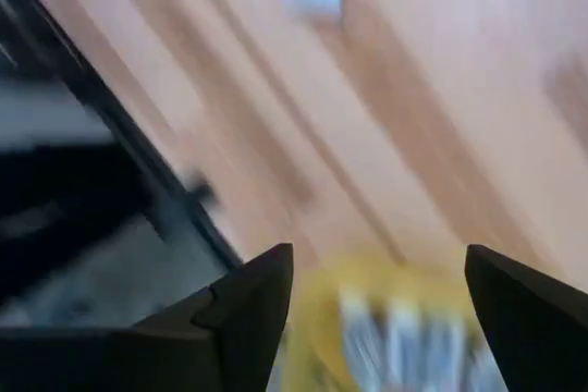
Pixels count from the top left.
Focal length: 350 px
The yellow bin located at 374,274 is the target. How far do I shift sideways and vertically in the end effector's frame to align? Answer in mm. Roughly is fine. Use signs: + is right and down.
9, 82
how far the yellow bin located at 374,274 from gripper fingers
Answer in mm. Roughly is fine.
143
